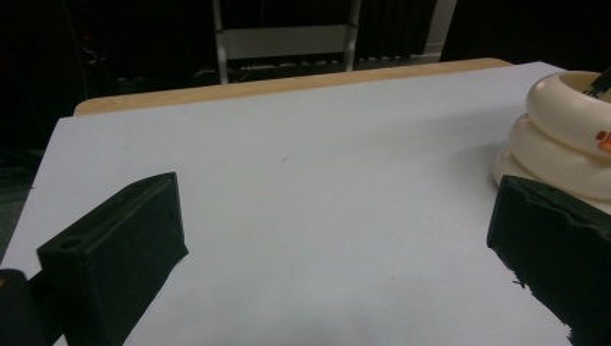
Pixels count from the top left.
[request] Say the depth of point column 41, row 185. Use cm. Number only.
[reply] 26.0
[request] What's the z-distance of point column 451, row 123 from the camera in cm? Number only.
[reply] 38.3
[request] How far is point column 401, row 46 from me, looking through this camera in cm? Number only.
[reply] 248.8
